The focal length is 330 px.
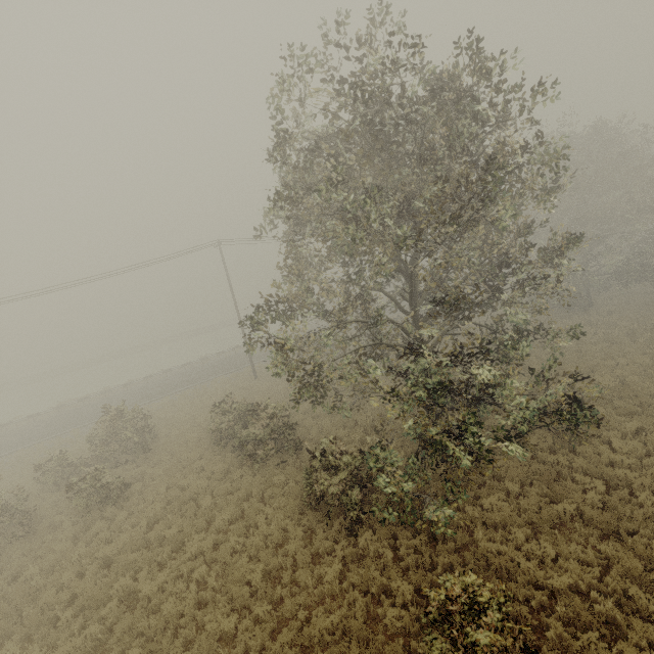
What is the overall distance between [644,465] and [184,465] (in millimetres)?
19744

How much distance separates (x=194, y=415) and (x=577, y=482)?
71.4 feet

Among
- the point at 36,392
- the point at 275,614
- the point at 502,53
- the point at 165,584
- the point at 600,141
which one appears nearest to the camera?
the point at 502,53

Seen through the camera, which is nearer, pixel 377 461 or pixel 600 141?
pixel 377 461

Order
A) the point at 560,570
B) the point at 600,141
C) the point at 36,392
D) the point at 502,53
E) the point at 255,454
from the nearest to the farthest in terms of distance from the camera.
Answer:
the point at 502,53 < the point at 560,570 < the point at 255,454 < the point at 600,141 < the point at 36,392

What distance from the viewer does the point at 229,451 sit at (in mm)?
17656

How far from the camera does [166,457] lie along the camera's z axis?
18.4 meters

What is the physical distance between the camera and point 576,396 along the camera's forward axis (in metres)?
9.81

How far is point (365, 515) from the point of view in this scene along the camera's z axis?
1085 cm

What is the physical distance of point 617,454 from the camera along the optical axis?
11062 mm

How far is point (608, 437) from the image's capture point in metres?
12.6

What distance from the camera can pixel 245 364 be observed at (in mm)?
34312

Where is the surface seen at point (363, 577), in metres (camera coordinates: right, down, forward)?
(1.00, 6.92, 9.02)

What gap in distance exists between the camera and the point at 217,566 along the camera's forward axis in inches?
428

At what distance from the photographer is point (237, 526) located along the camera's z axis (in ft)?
40.3

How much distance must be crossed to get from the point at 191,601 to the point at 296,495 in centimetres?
444

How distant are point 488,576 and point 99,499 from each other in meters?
17.2

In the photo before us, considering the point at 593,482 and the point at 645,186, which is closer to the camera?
the point at 593,482

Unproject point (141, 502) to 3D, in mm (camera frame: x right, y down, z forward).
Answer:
(-8295, 7838, 14625)

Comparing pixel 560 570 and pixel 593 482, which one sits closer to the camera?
pixel 560 570

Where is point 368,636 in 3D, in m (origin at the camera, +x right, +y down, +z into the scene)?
(1.00, 7.50, 7.93)

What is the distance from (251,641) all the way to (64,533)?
1075 centimetres
